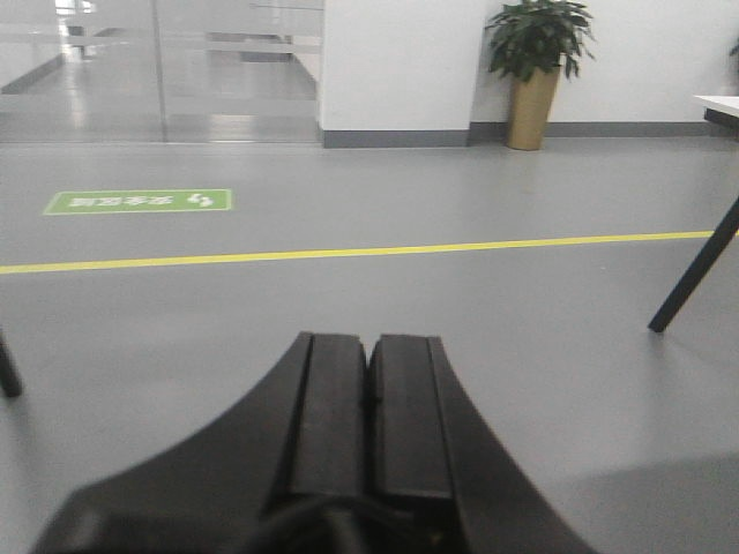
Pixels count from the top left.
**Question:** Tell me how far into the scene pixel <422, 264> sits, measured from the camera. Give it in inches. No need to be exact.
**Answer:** About 85 inches.

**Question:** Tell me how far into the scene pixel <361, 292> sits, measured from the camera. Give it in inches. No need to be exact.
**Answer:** About 76 inches.

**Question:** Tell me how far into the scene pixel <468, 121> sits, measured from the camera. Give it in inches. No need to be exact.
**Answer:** About 142 inches.

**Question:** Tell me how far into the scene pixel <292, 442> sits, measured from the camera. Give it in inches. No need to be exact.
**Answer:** About 4 inches.

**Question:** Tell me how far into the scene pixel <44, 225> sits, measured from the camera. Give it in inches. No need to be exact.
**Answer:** About 91 inches.

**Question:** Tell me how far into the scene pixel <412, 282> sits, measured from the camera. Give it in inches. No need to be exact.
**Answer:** About 80 inches.

